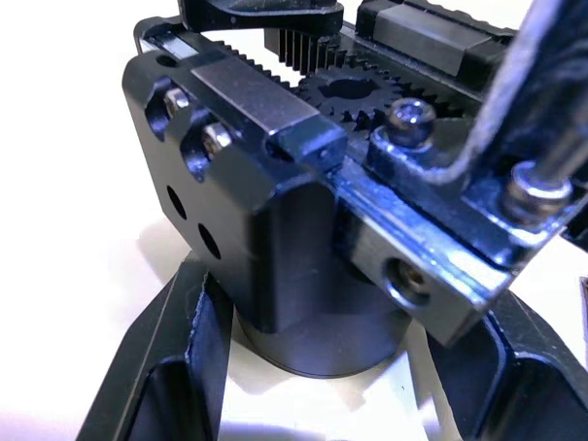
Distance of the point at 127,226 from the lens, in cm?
12.0 cm
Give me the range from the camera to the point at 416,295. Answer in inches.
2.1 in
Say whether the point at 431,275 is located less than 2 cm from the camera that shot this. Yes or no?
No
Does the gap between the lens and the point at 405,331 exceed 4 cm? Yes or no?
Yes
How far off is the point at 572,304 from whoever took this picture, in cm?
11.2 cm
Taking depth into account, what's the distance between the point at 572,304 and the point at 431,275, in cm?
8.9 cm
